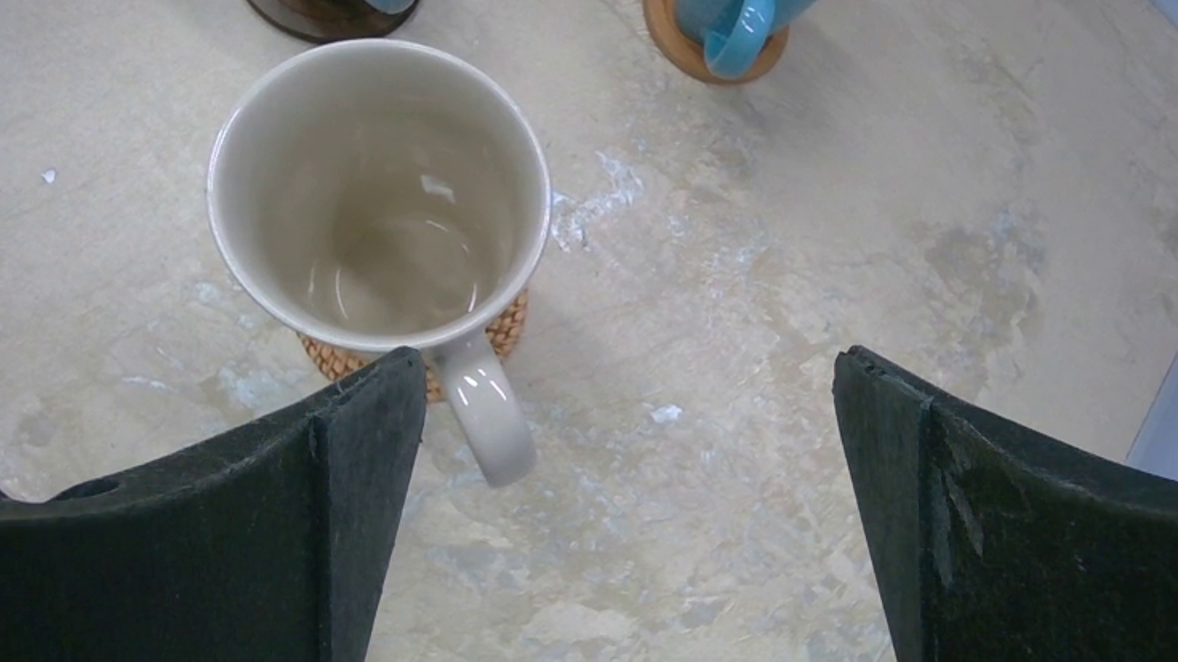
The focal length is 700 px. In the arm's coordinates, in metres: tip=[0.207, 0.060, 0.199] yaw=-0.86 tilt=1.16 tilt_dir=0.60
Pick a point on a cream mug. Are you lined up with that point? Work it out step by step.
Cream mug: at (381, 170)
Going straight down, the gripper lands at: (534, 418)
Error right in the image ≈ -0.069 m
Error up in the image ≈ 0.085 m
Image right, in the arm's axes = (cos(yaw), sin(yaw)) = (cos(-0.86), sin(-0.86)) = (0.652, -0.758)
Image up, in the arm's axes = (-sin(yaw), cos(yaw)) = (0.758, 0.652)
Move = error right × image right + error up × image up = -0.069 × (0.652, -0.758) + 0.085 × (0.758, 0.652) = (0.019, 0.108) m
Goal = tip + move = (0.207, 0.060) + (0.019, 0.108) = (0.226, 0.168) m
Length of the move = √(0.019² + 0.108²) = 0.110 m
Lined up (within 0.02 m)? 0.110 ≥ 0.02, so no
